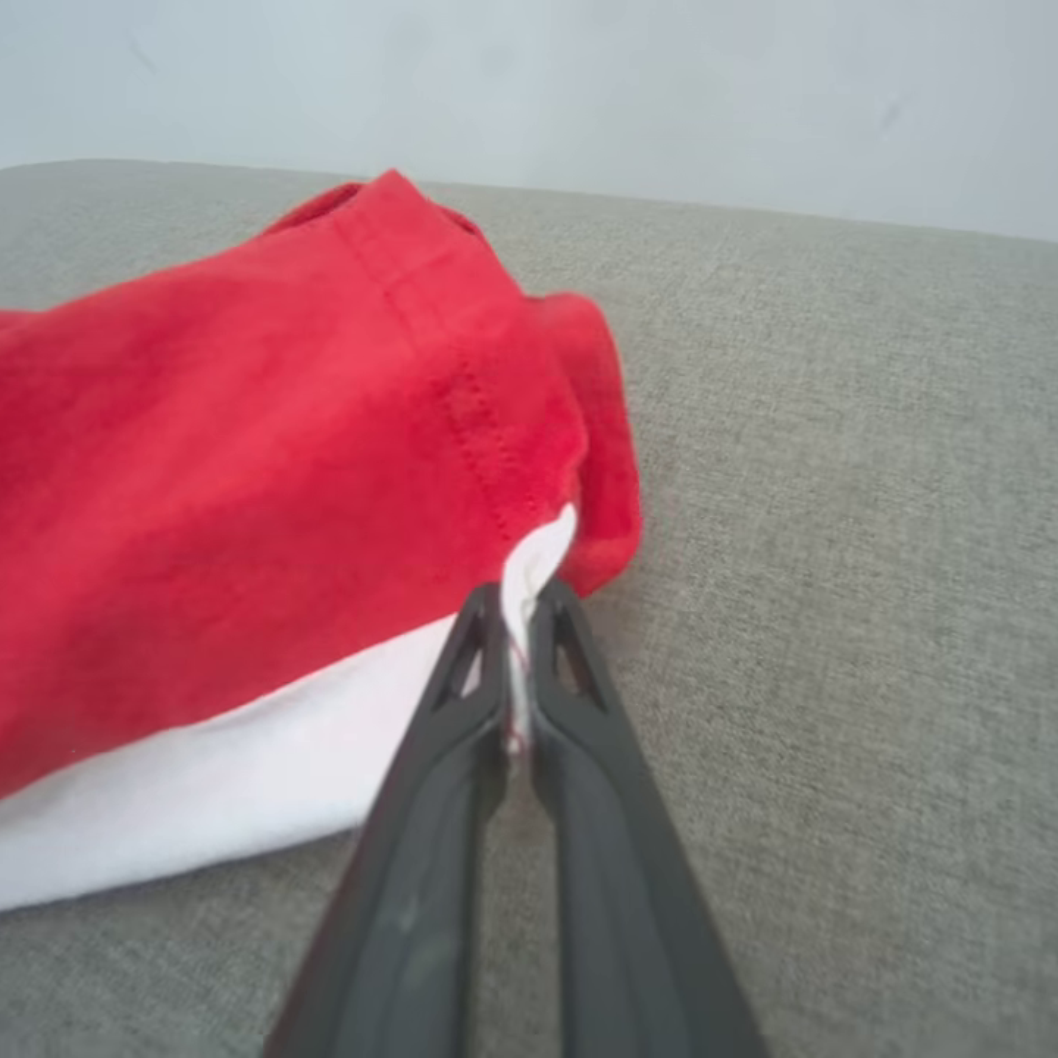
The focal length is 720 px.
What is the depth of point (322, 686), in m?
0.114
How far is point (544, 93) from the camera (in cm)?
42.2
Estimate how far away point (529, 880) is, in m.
0.103
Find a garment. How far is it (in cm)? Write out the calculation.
Pixel: (52, 560)
Edge pixels: (64, 305), (146, 877)
Size in the image = sqrt((146 - 64)^2 + (877 - 305)^2) = 578 px
Physical size: about 8.7 cm
Depth = focal length * physical size / size in the image = 720 * 8.7 / 578 = 10.8 cm
